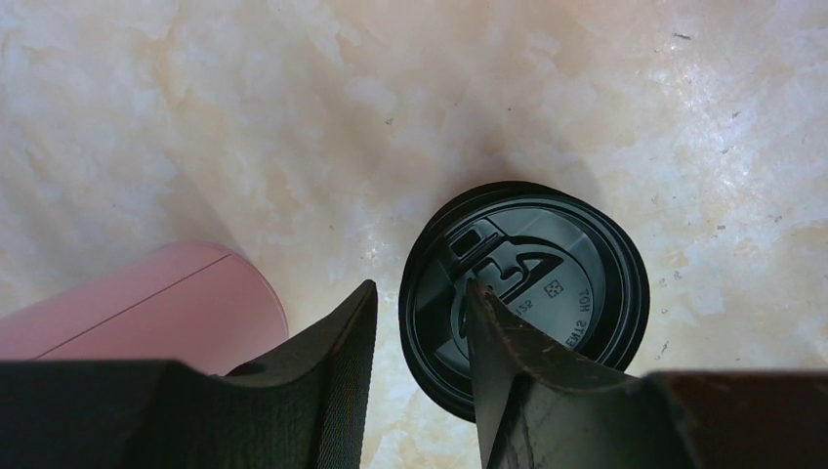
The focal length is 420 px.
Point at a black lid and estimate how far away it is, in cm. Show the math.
Pixel: (516, 236)
Endpoints: (401, 329), (635, 249)
Span in the image = sqrt((635 - 401)^2 + (329 - 249)^2) = 247 px
Real span: about 9.1 cm
Depth = focal length * real span / span in the image = 420 * 9.1 / 247 = 15.5 cm
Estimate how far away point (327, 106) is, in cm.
20.7
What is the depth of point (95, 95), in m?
0.230
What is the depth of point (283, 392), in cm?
5.0
